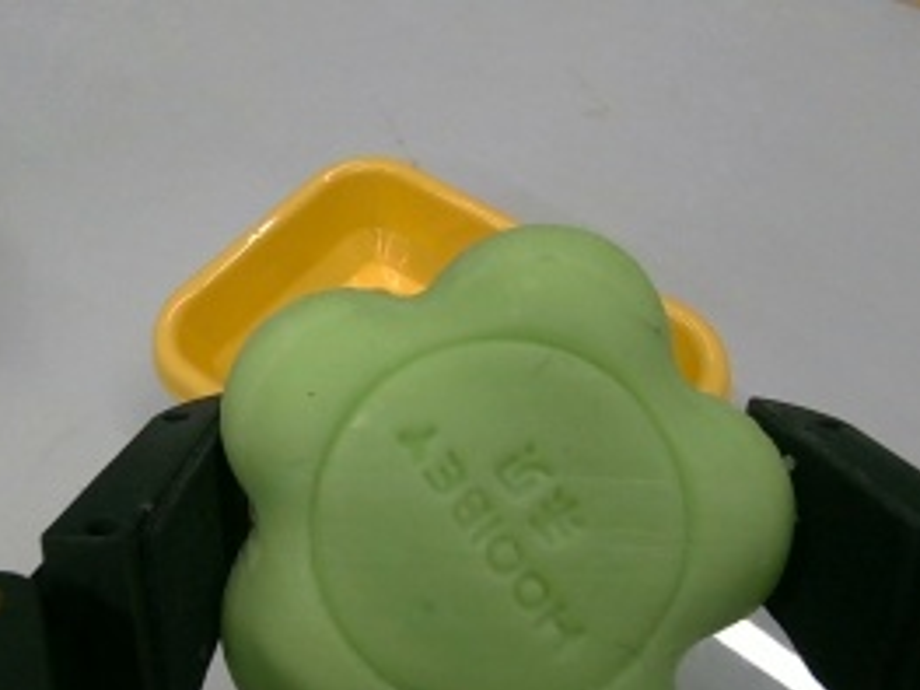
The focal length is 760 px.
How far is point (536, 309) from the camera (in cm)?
7.3
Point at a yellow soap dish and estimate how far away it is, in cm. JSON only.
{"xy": [372, 229], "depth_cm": 23.2}
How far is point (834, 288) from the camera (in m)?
0.229
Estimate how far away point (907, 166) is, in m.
0.253
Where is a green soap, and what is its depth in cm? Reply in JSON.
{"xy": [522, 502], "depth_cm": 7.2}
